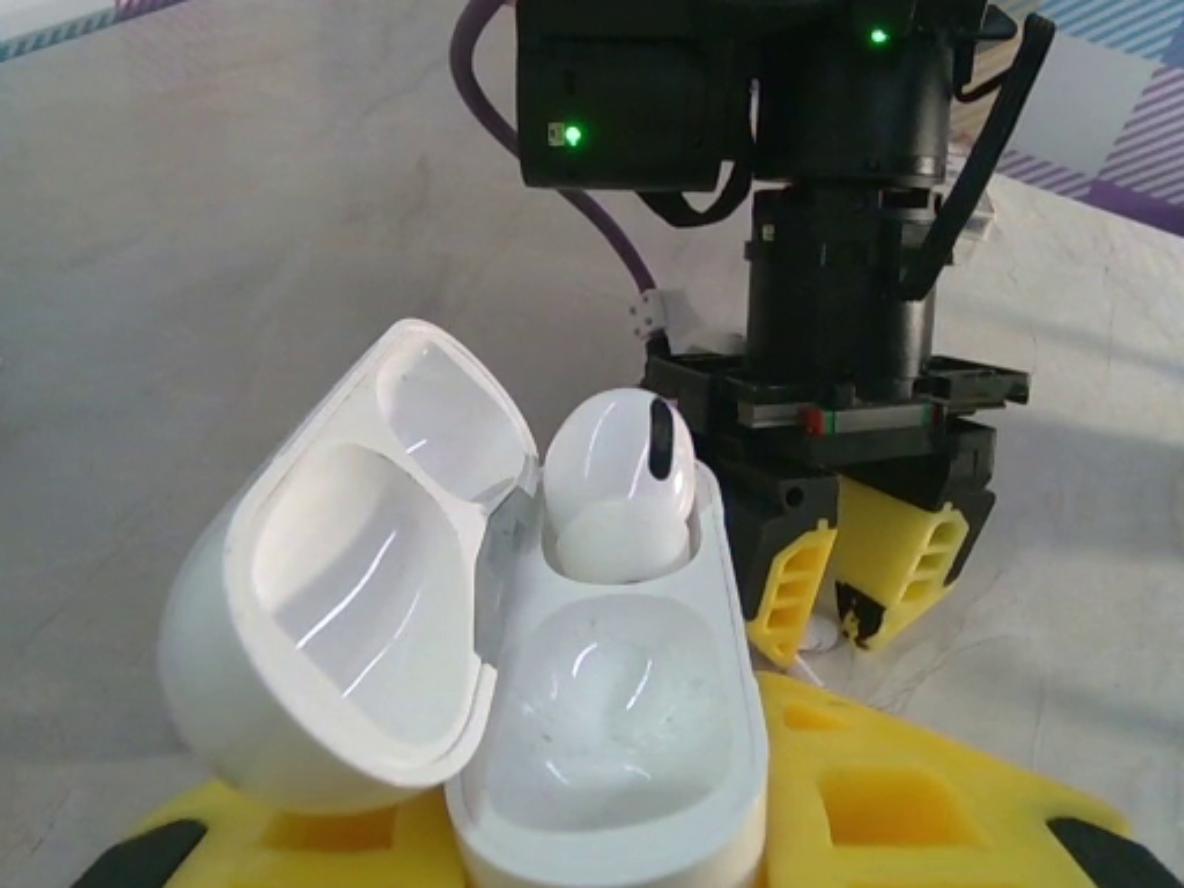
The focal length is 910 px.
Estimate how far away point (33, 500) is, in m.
0.304
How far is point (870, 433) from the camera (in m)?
0.256
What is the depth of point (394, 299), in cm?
41.5
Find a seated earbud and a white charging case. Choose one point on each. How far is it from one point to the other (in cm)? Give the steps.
Seated earbud: at (625, 493), depth ~ 8.0 cm
White charging case: at (611, 741), depth ~ 6.1 cm
Gap in the image plane ~ 1.4 cm
Depth gap = 8.0 - 6.1 = 1.9 cm
Total distance = sqrt(gap in the image plane**2 + depth gap**2) = sqrt(1.4**2 + 1.9**2) = 2.4 cm
